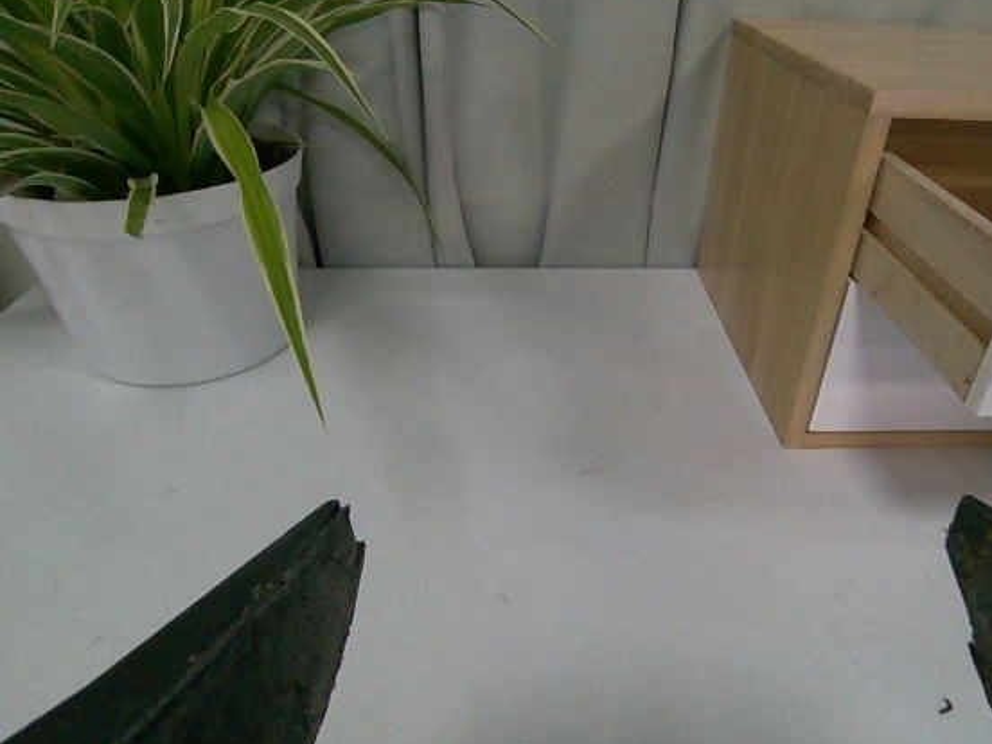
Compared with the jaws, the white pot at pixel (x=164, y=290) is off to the left.
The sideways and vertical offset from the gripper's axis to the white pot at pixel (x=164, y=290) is 251 mm left and 93 mm down.
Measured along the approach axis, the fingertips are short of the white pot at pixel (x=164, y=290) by 314 mm.
